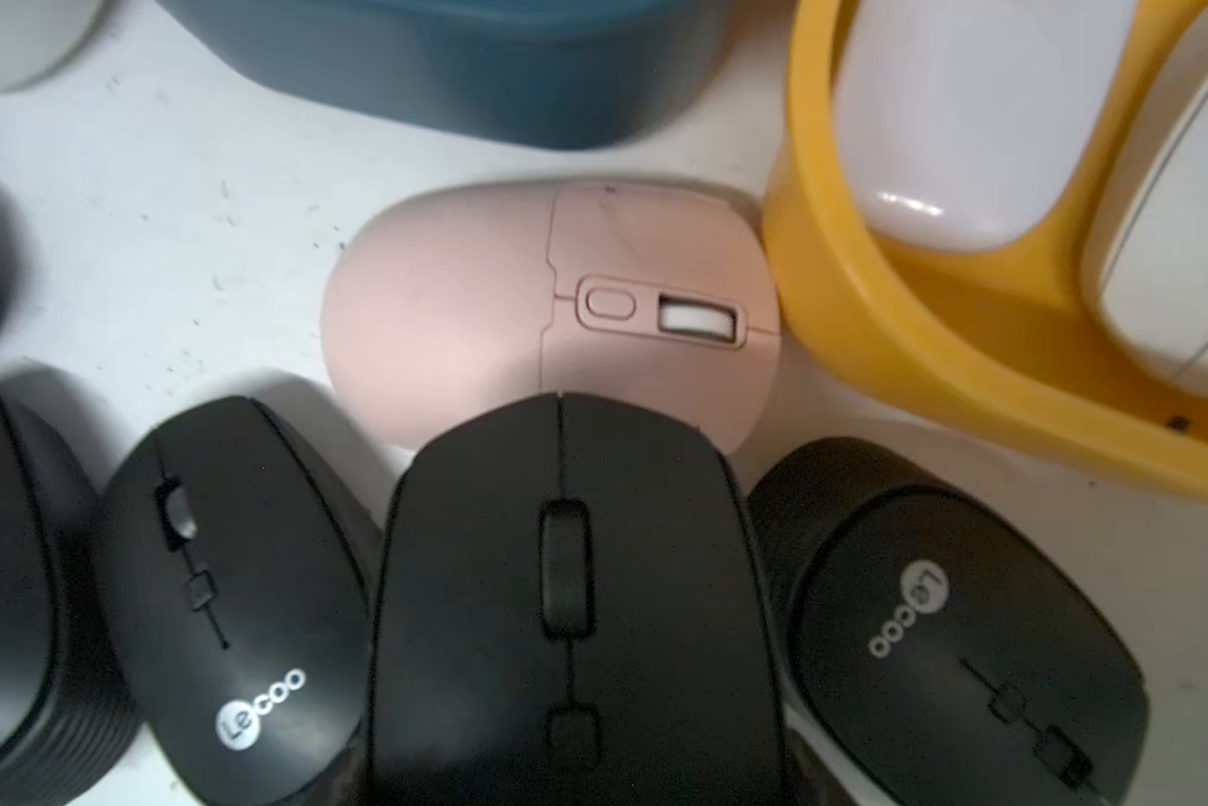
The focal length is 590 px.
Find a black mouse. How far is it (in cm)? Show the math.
Pixel: (572, 597)
Endpoints: (373, 676), (773, 673)
Size in the image = √((773 − 373)² + (676 − 673)²) = 400 px
Real size ≈ 5.3 cm
Distance = focal length × real size ÷ size in the image = 590 × 5.3 ÷ 400 = 7.8 cm
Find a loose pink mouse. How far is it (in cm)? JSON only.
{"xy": [544, 314], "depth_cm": 11.8}
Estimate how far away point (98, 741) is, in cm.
13.5
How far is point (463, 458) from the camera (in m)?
0.09
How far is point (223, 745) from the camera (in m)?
0.12
